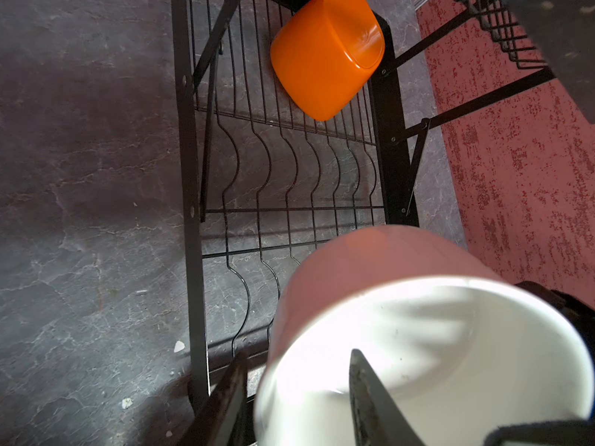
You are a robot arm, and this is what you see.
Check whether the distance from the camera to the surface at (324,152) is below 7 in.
no

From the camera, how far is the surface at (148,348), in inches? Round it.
approximately 8 in

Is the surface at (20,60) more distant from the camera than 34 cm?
no

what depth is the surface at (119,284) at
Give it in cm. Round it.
approximately 20 cm

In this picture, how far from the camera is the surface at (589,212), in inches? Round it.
approximately 18 in

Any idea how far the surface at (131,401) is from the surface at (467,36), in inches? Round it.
approximately 32 in

